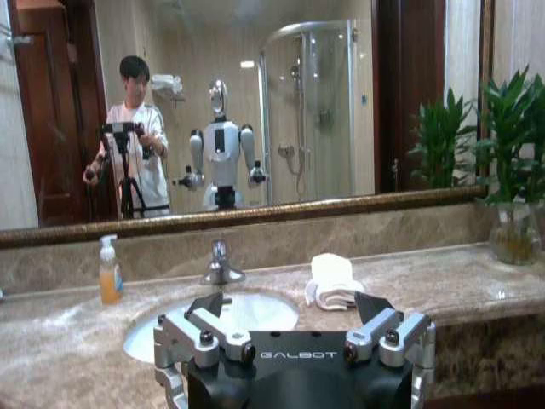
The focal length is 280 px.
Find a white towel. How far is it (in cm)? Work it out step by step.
Position in the image: (332, 287)
Opposite edges: (330, 310), (342, 257)
Apparent span = √((342 − 330)² + (310 − 257)²) = 54 px
Actual span ≈ 15.2 cm
Distance from the camera = focal length × actual span / apparent span = 280 × 15.2 / 54 = 78.8 cm
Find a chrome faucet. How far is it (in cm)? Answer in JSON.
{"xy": [222, 273], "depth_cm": 94.6}
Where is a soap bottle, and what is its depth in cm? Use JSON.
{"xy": [111, 281], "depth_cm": 89.3}
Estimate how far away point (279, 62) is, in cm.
338.4
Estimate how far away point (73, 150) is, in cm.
222.2
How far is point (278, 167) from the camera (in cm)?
354.8
